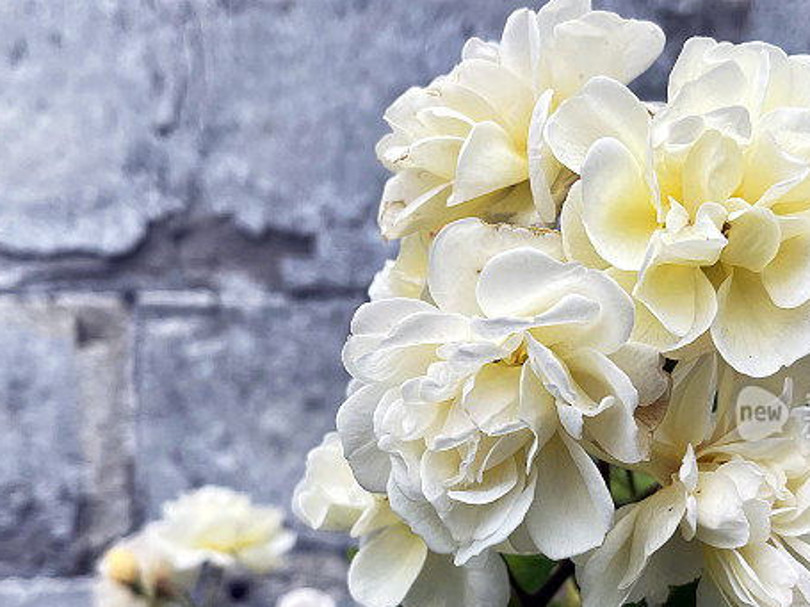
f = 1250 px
For my lab report, what is the width of the white rose at (x=499, y=397)? (Unit: m)
Answer: 0.069
How far back from the lens is the white rose at (x=499, y=397)? (Unit: m)
Answer: 0.253
Find the distance between the rose cluster at (x=641, y=323) and the camera. (Unit: m)
Answer: 0.259
